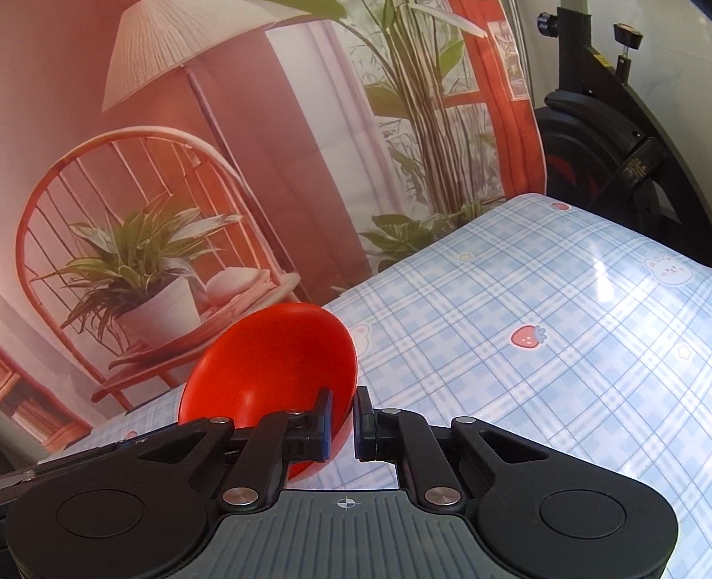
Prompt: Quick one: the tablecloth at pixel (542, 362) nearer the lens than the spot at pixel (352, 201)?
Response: yes

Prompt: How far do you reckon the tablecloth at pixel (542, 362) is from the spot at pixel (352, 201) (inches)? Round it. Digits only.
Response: 15

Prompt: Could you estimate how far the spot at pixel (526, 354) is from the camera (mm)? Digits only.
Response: 248

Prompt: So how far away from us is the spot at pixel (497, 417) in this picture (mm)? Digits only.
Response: 219

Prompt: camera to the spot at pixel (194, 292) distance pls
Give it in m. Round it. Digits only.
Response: 0.48

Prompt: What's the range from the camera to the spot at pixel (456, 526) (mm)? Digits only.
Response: 45

